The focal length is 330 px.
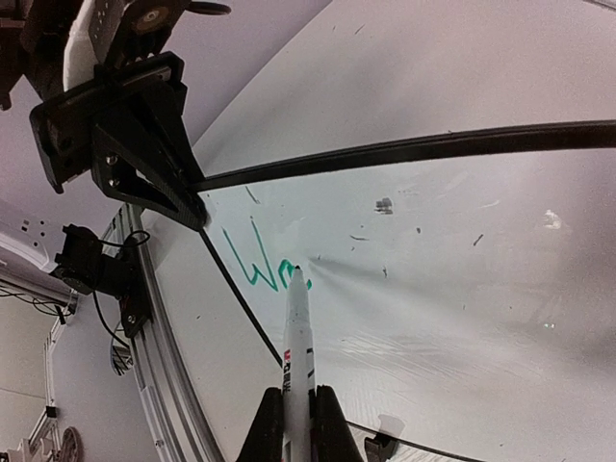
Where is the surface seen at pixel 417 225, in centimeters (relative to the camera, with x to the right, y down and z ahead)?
(3.7, -0.2, 10.0)

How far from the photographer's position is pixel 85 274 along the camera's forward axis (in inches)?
16.47

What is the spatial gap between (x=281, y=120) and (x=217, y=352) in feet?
1.083

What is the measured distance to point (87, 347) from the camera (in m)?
0.565

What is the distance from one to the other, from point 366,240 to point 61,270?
1.549 ft

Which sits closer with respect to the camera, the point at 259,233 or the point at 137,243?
the point at 259,233

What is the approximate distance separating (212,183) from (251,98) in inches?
17.89

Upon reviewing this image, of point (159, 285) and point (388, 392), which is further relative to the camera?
point (159, 285)

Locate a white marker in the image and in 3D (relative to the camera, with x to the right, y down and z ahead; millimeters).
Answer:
(297, 346), at (-1, 37, 102)

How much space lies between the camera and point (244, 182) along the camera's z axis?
0.451ft

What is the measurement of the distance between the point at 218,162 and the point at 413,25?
37.1cm

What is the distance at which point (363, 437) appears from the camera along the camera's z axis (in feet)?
0.768

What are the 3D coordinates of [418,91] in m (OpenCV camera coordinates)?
(0.136, -0.162, 0.344)

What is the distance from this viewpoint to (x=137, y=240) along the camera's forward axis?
1.855ft

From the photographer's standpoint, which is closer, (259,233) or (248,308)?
(259,233)

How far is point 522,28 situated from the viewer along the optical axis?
28.8 cm

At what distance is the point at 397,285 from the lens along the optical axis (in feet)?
0.405

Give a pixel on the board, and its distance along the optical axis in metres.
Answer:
(433, 279), 0.112 metres

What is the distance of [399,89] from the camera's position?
36.1 cm

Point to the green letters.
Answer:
(252, 262)
